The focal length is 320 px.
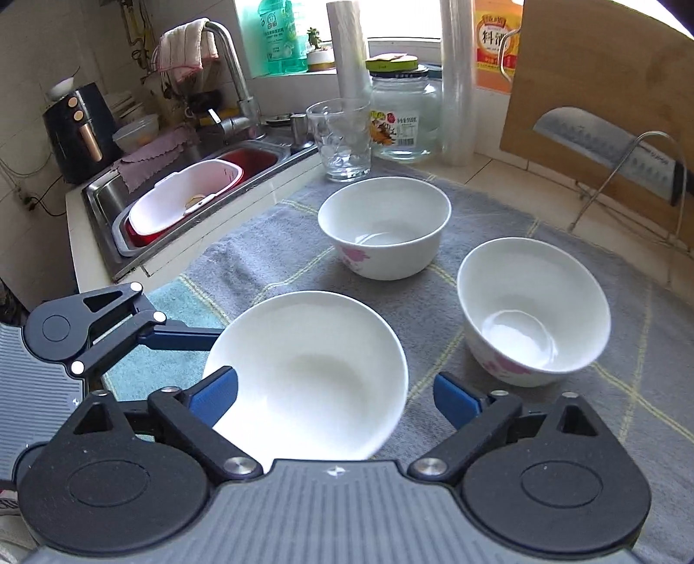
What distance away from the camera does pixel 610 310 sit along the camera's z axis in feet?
0.689

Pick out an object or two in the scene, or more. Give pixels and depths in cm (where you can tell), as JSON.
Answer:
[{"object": "plain white bowl", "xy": [304, 373], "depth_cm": 16.5}, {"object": "drinking glass", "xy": [344, 143]}, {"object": "cutting board", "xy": [578, 65]}, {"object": "grey cloth", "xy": [260, 260], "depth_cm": 31.3}]

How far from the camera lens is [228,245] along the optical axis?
32.7cm

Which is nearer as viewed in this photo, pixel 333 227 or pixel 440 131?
pixel 333 227

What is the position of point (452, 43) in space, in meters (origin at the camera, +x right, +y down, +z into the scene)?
(0.143, -0.309, 0.286)

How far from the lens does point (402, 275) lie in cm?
25.7

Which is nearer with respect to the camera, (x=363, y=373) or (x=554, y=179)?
(x=363, y=373)

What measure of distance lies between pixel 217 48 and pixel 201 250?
47.3cm

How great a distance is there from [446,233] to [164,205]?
1.668ft

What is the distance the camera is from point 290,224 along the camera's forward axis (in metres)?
0.351

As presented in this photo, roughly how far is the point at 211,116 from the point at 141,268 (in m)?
0.405

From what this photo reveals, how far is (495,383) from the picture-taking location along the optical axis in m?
0.196

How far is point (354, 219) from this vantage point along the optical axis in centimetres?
29.5

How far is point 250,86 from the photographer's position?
690mm

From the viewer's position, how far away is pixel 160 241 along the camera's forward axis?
1.217ft

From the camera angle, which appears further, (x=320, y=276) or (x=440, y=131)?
(x=440, y=131)

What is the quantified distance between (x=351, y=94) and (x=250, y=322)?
427 millimetres

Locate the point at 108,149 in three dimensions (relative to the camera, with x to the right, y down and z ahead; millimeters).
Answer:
(-700, -451, 736)
